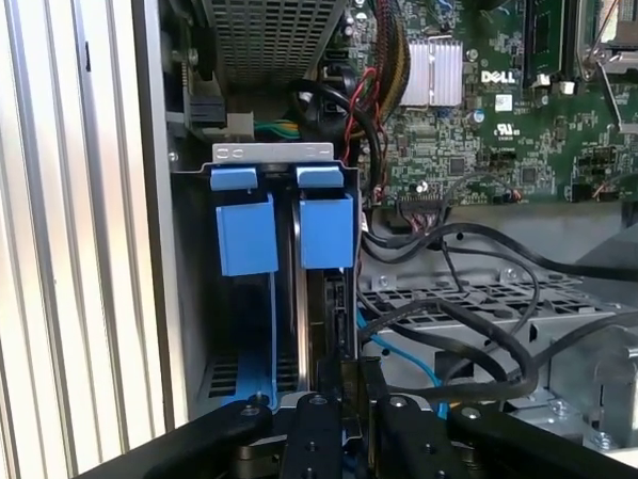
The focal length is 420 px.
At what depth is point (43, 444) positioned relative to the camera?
29.2 cm

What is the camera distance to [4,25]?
267 millimetres

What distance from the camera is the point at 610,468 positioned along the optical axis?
77 millimetres

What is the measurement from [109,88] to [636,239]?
0.353 meters

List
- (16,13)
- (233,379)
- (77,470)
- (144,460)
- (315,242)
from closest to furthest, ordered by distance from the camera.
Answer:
(144,460) → (315,242) → (233,379) → (16,13) → (77,470)

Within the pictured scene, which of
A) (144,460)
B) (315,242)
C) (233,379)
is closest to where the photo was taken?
(144,460)

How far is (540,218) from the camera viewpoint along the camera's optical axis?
0.340 meters

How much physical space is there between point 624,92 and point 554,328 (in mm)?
210

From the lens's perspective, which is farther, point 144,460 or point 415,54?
point 415,54

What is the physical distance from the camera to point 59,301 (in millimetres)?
287

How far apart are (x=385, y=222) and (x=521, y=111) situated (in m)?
0.130

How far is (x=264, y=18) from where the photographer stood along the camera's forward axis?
16.5 cm

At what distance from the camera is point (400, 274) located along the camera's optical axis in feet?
1.064

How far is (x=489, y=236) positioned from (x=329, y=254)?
21.3cm

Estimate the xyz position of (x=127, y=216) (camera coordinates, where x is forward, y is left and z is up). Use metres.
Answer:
(0.292, 0.133, 0.016)

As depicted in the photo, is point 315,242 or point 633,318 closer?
point 315,242

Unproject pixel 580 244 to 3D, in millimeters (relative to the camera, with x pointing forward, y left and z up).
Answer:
(348, -216, -4)

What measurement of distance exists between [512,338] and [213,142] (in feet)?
0.586

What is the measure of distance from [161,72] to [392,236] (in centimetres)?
21.3

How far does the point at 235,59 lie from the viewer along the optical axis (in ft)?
0.706

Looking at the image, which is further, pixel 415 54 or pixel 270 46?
pixel 415 54

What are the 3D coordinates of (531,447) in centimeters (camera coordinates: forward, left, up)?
(8.5, -4.3, -4.2)

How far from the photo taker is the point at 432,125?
11.91 inches
